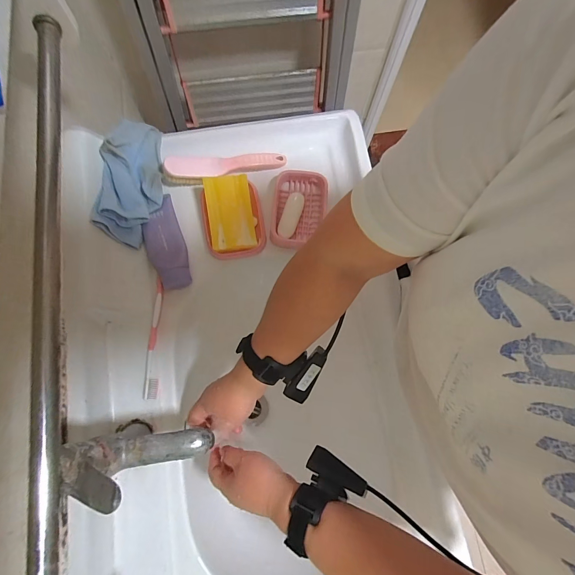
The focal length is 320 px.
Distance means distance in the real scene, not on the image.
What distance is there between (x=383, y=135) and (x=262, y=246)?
116.0 cm

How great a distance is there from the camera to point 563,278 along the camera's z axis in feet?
0.504

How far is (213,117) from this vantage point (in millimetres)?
831

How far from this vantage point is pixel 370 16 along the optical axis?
2.466 ft

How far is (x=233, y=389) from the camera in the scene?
393 mm

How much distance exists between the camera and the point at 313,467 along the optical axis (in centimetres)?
37.7

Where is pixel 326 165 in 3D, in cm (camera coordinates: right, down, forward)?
(6.8, -21.5, 57.1)

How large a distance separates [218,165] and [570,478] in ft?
1.714

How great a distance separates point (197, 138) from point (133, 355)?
0.358m

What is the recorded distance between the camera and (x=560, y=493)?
170 millimetres

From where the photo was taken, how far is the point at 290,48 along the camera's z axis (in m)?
0.776

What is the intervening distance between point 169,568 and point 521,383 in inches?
18.84

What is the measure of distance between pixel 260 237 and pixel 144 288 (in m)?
0.196

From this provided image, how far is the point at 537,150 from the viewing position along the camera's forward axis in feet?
0.485

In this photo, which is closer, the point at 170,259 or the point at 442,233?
the point at 442,233

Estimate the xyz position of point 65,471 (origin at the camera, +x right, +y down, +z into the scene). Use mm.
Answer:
(-203, 168, 296)

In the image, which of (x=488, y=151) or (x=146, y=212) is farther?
(x=146, y=212)

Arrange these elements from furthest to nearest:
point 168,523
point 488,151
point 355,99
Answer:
point 355,99, point 168,523, point 488,151

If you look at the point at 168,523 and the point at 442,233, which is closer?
the point at 442,233

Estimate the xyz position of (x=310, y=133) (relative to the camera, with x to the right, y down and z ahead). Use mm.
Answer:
(39, -264, 555)

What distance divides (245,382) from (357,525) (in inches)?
7.26

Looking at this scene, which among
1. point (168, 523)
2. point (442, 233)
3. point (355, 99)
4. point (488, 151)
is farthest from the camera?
point (355, 99)

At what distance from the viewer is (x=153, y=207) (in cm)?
50.9
